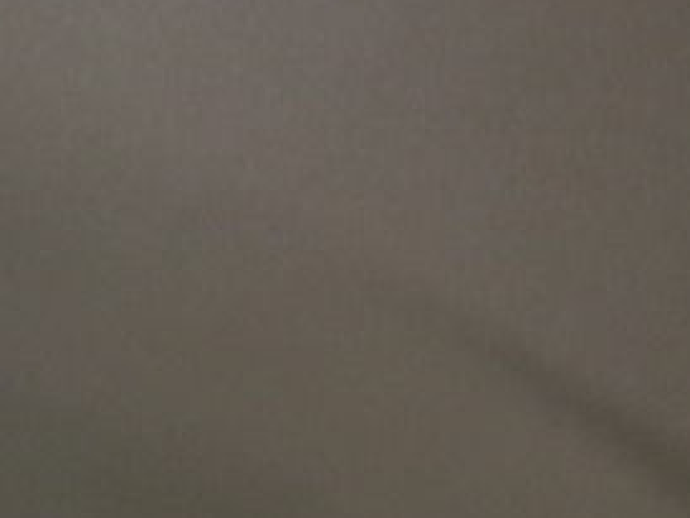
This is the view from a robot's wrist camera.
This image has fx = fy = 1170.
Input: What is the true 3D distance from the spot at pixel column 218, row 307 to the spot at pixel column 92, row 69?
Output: around 61 mm
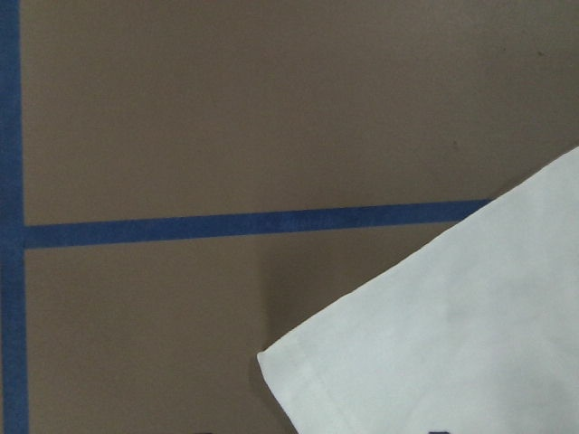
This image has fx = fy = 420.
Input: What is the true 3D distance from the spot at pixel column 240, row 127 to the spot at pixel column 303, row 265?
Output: around 70 mm
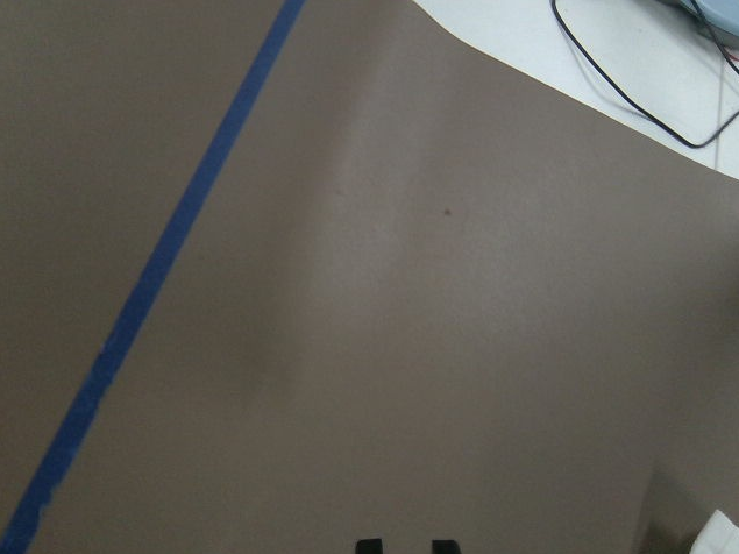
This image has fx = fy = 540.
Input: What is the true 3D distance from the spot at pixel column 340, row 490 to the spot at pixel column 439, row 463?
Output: around 48 mm
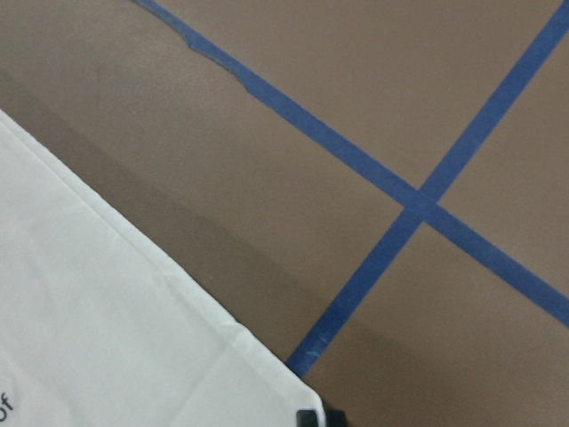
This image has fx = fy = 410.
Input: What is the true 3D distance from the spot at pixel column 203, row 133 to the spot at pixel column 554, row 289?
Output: around 175 mm
